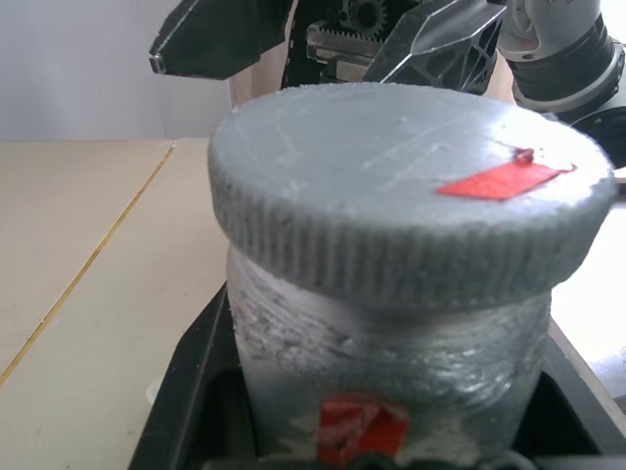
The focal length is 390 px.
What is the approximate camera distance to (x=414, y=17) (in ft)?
0.275

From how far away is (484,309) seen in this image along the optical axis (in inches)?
2.14

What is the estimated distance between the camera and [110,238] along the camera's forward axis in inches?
15.15

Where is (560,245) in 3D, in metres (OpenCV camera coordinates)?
(0.033, 0.001, 0.051)

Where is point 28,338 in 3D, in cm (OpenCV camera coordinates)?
(-20.9, 7.5, 27.8)

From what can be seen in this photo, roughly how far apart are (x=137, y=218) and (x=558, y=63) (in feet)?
1.300

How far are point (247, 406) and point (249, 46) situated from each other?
0.105m

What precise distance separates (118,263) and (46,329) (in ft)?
0.269

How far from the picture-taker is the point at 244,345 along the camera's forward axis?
2.38 inches

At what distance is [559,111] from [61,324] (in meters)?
0.392

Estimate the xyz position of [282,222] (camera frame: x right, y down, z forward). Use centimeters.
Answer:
(-0.4, -0.2, 5.3)

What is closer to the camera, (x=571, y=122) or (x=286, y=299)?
(x=286, y=299)

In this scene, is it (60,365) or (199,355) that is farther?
(60,365)

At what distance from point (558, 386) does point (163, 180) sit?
498mm

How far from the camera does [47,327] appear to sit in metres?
0.286

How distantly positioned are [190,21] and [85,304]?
0.282 m

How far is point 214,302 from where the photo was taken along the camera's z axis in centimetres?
7.6

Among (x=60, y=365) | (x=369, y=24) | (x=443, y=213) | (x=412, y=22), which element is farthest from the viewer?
(x=60, y=365)

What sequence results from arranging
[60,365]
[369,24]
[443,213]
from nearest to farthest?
1. [443,213]
2. [369,24]
3. [60,365]

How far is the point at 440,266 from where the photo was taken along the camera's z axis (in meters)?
0.051

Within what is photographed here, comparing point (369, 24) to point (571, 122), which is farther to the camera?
point (571, 122)

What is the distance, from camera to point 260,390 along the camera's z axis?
0.197 feet

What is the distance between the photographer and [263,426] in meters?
0.061
